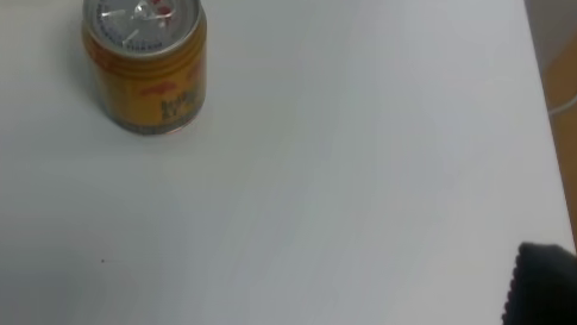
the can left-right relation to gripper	left
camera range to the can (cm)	35.8
